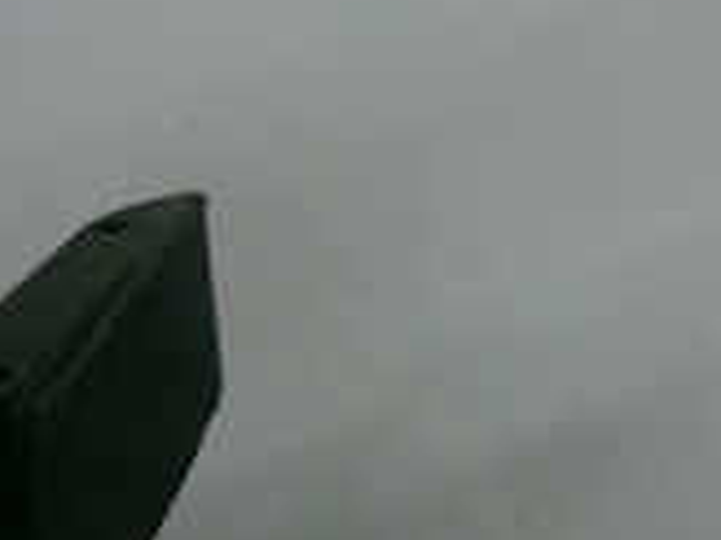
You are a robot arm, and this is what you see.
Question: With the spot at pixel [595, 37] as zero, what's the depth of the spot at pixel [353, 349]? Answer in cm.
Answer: About -3.3cm.

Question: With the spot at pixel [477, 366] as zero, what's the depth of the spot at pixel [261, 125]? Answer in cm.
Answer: About 2.1cm.

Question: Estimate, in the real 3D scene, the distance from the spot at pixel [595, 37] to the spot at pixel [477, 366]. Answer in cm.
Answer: The distance is about 7.2cm.

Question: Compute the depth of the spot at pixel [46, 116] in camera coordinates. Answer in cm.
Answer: Around 15.8cm.

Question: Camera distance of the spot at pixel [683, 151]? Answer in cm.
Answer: I'd estimate 15.9cm.

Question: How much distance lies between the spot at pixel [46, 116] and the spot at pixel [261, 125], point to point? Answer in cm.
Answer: approx 3.4cm

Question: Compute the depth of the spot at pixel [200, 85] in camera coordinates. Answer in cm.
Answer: Around 16.3cm.

